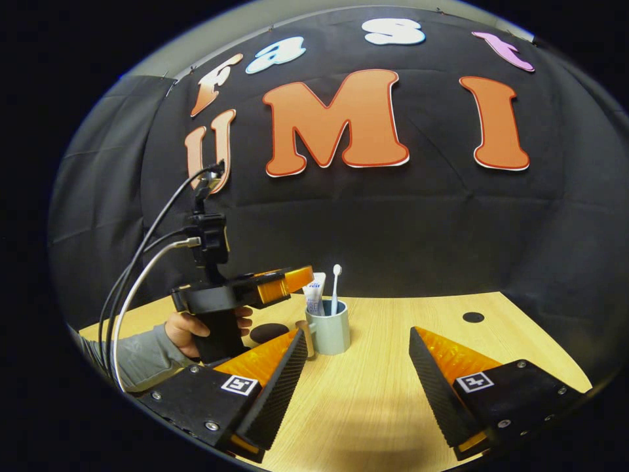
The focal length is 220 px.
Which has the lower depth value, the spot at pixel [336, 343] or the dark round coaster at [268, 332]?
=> The spot at pixel [336, 343]
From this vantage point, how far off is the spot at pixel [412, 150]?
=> About 389 mm
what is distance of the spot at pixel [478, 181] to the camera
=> About 351 mm
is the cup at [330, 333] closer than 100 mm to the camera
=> Nope
